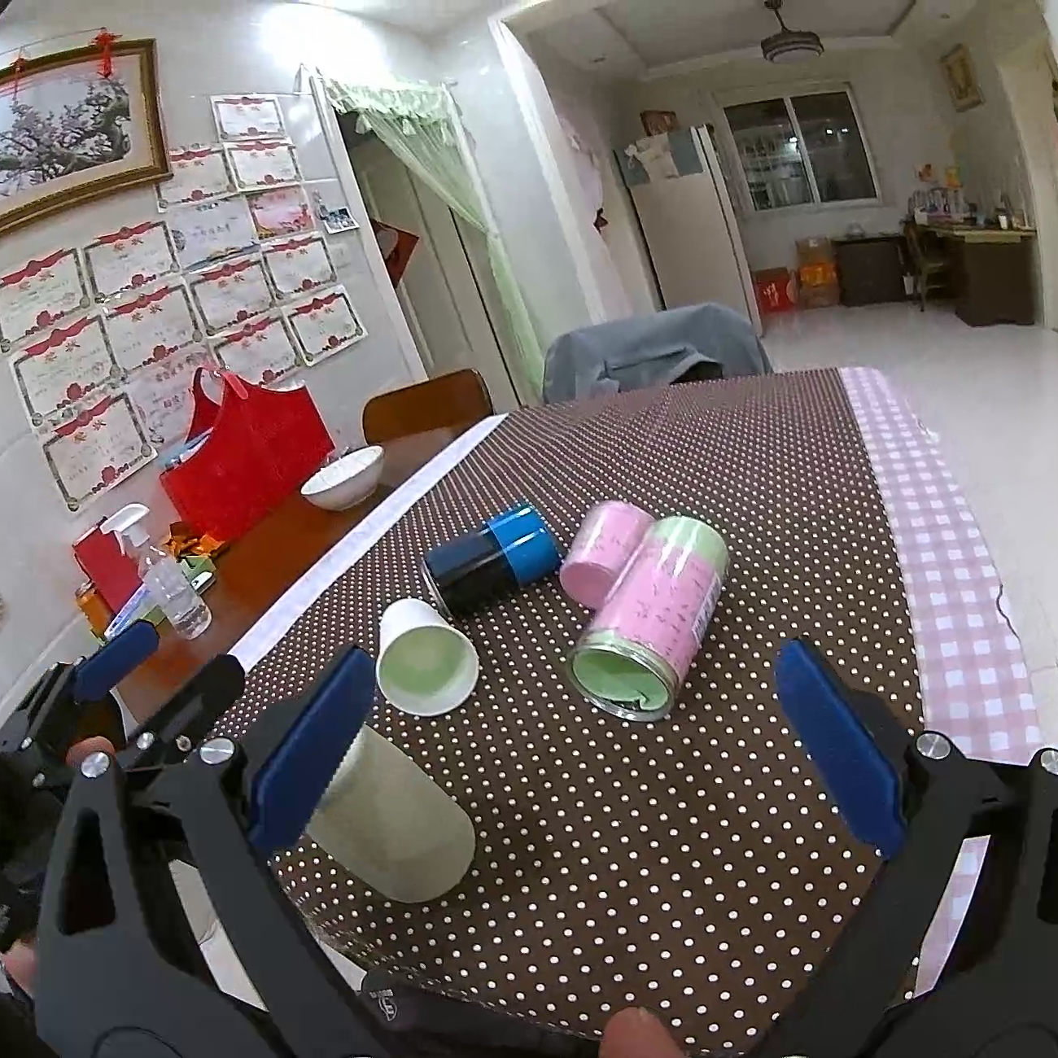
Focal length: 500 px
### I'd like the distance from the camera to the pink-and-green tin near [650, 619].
~28 cm.

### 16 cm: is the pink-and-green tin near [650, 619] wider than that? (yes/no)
No.

